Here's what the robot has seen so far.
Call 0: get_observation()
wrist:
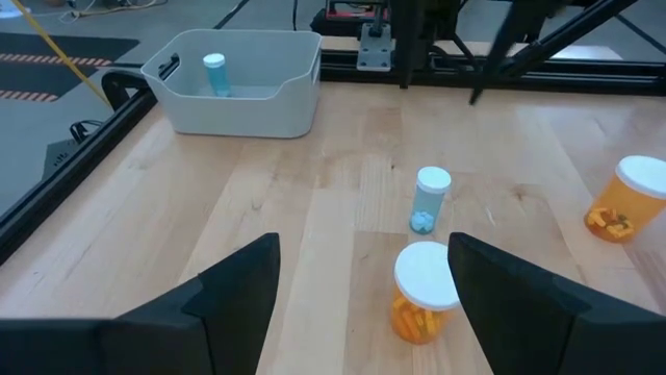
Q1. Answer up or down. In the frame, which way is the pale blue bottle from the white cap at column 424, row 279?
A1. up

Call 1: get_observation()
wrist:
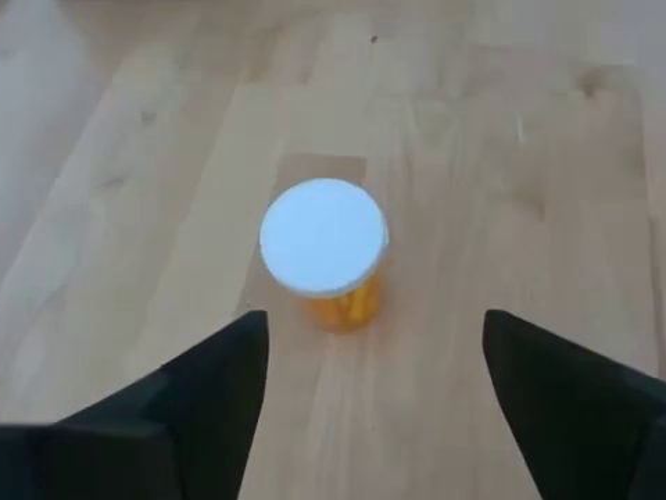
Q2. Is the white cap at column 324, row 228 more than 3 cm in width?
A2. yes

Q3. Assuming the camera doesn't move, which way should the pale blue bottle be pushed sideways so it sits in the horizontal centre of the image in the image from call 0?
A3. left

